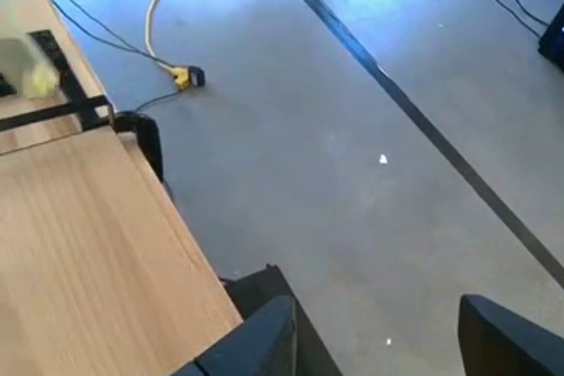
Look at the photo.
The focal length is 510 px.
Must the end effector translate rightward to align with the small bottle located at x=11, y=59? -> No
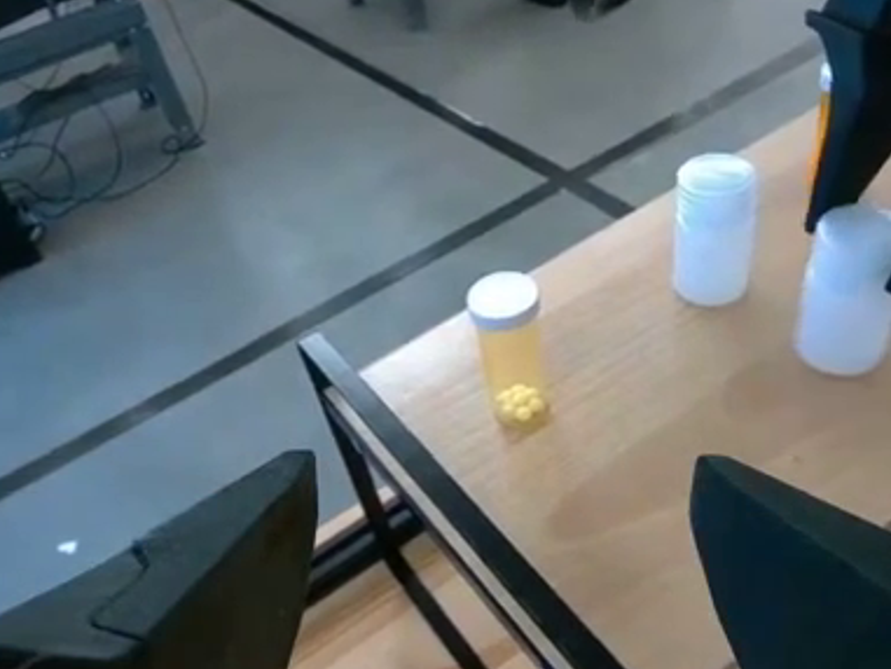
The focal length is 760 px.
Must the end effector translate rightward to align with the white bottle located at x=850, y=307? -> Yes
